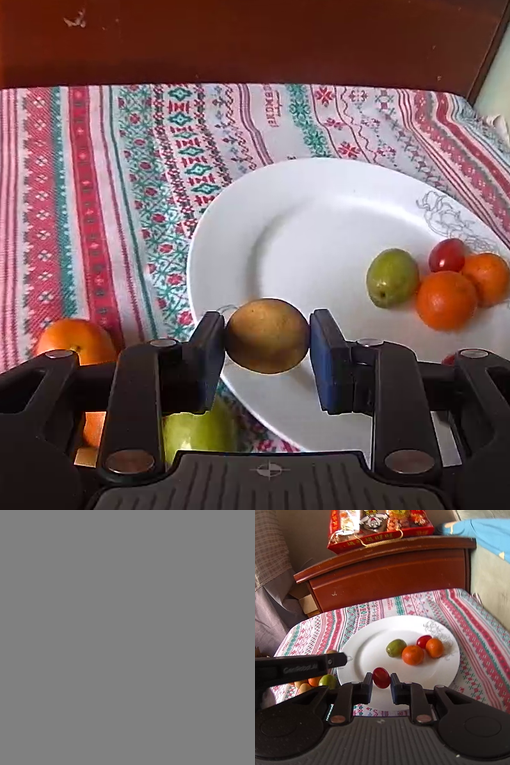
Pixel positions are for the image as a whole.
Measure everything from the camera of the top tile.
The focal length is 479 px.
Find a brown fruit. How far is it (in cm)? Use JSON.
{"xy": [267, 334], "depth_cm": 14.6}
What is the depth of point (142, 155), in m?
0.292
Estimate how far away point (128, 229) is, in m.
0.247
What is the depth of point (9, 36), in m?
0.266
